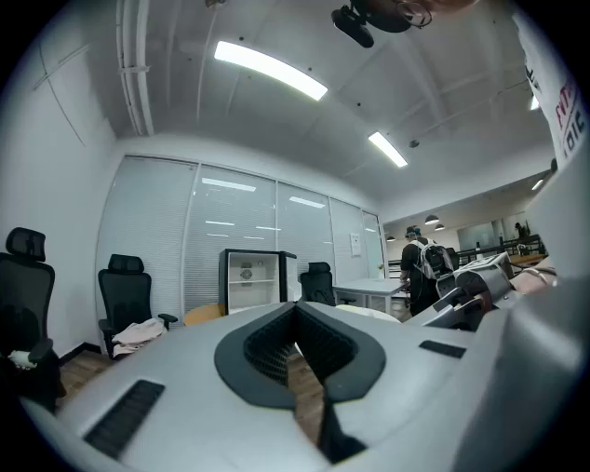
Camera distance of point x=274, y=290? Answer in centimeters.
It's about 102.2 cm away.
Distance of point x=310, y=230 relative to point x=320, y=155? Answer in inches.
Estimated: 70.0 in.
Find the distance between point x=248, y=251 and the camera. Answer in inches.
Looks like 35.9 in.
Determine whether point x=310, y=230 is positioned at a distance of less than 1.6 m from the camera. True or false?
False.
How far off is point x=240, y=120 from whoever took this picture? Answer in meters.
I'd say 1.874 m.
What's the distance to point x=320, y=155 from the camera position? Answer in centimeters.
Depth: 275.0 cm.
